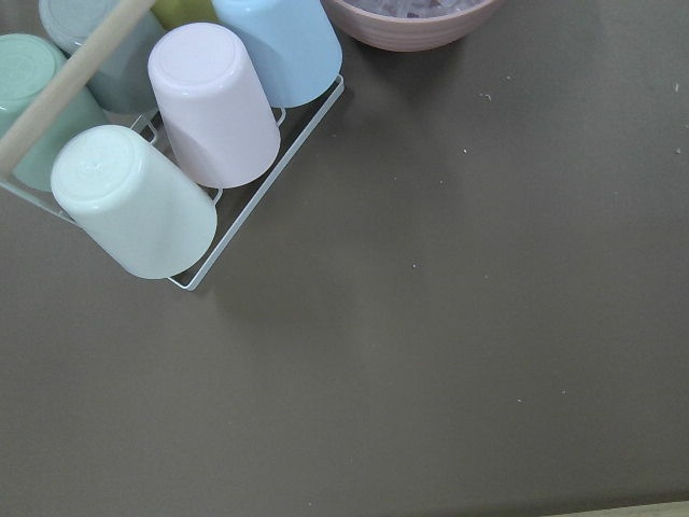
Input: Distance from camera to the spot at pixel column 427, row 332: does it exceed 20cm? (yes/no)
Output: Yes
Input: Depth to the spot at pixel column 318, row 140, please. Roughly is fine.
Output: Around 44cm
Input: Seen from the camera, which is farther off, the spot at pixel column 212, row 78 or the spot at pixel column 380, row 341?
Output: The spot at pixel column 380, row 341
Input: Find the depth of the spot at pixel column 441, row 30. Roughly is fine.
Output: Around 37cm
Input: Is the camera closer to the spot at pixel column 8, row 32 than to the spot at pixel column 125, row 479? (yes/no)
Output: No
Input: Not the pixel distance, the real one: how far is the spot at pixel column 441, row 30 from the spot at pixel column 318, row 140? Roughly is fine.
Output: Around 14cm
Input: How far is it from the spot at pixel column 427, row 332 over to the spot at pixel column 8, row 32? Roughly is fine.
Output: Around 48cm
